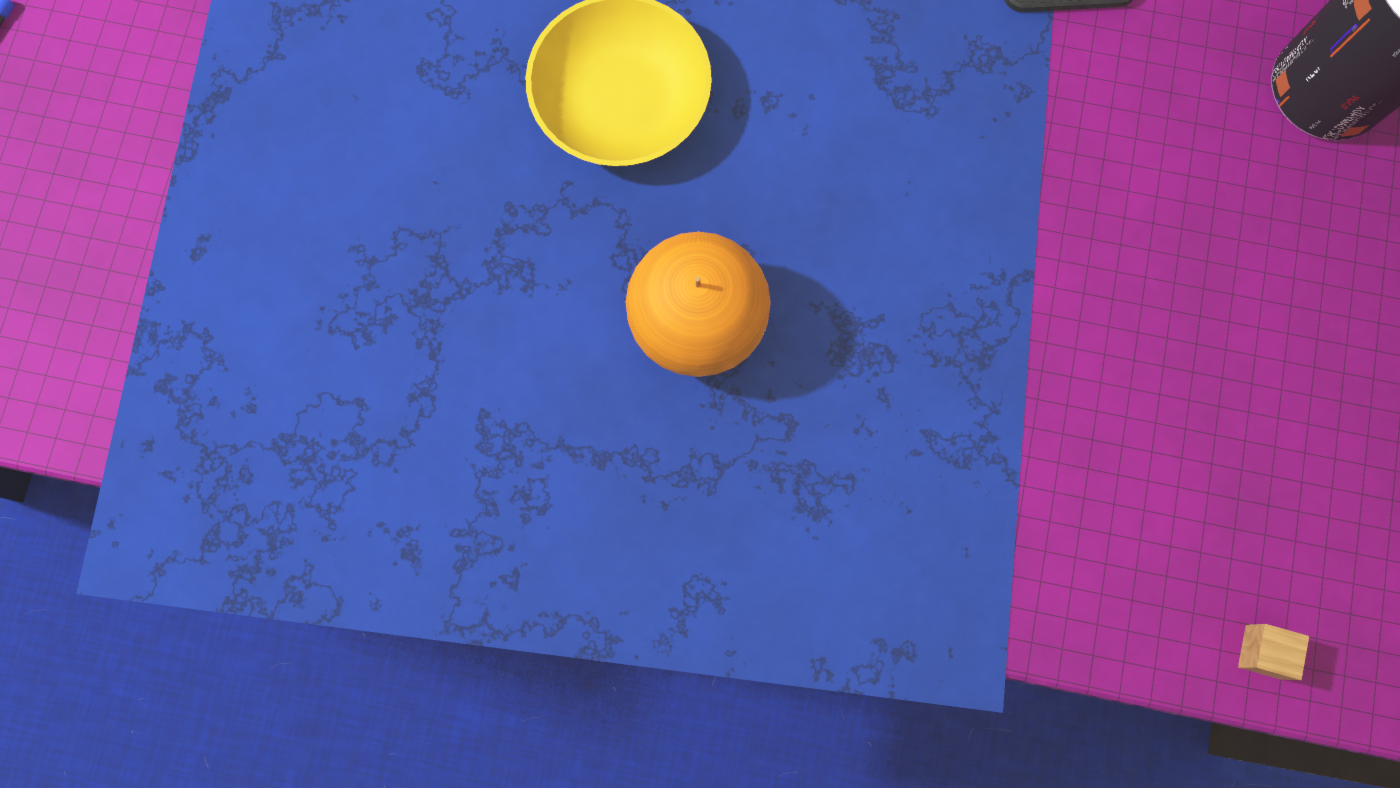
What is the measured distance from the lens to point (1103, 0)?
2.315 feet

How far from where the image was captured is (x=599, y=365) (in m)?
0.670

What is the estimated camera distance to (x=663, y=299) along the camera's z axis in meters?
0.609

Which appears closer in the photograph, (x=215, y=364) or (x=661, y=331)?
(x=661, y=331)

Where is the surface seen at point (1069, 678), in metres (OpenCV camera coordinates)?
(0.189, 0.146, 0.635)

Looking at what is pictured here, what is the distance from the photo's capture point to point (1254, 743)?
1231mm

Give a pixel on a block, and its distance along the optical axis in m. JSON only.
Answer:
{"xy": [1273, 651], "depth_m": 0.616}

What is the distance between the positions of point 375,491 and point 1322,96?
0.545 metres

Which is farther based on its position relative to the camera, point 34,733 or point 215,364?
point 34,733

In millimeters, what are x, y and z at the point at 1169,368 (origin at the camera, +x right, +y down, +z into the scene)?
(253, -14, 669)

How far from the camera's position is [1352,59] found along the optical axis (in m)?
0.625

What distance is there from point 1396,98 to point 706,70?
1.178ft

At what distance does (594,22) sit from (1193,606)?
451mm

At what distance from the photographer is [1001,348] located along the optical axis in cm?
67.1

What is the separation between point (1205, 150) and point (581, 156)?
0.348 metres

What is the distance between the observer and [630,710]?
4.416 ft

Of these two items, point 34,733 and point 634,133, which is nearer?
point 634,133

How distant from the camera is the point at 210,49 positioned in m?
0.709
